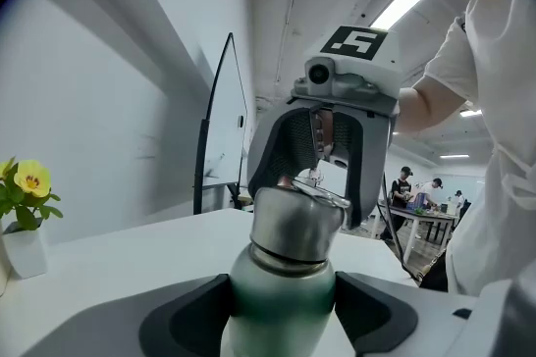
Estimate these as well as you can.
Could you tell me the width of the steel lid at pixel [295, 223]?
Answer:
4.1 centimetres
how far is it the steel lid at pixel [295, 223] to the green bottle at pixel [279, 317]
Answer:
4.9 centimetres
